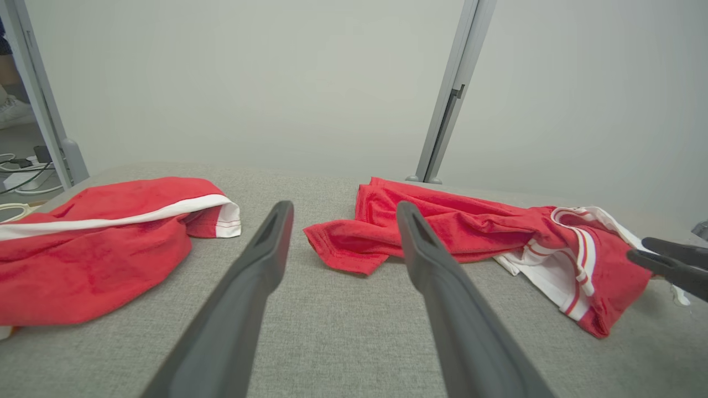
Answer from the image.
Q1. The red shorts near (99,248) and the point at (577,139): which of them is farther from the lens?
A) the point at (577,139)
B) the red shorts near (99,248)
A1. A

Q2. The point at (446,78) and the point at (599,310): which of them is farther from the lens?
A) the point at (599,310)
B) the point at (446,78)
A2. B

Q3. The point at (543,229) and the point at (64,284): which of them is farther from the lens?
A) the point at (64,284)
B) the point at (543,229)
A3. B

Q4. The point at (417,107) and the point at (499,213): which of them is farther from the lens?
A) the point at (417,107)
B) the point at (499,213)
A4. A

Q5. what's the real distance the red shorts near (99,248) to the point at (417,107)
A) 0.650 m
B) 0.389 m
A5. A

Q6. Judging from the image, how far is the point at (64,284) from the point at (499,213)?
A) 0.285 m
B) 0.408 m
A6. B

